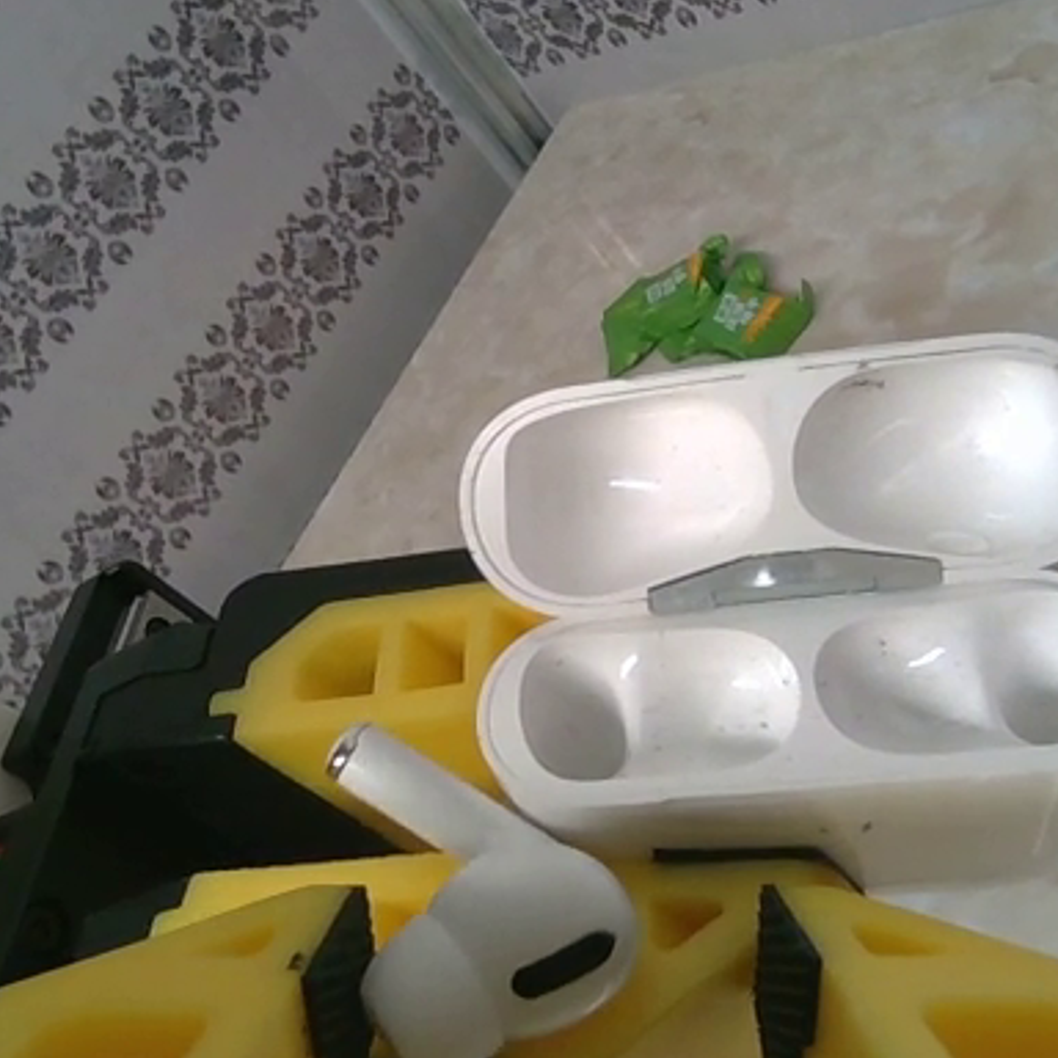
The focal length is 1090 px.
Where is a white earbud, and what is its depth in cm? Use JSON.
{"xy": [524, 943], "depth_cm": 8.4}
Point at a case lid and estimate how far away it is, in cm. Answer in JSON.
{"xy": [973, 450], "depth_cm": 10.0}
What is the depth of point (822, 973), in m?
0.07
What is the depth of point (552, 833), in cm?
9.7
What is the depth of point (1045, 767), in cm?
8.6
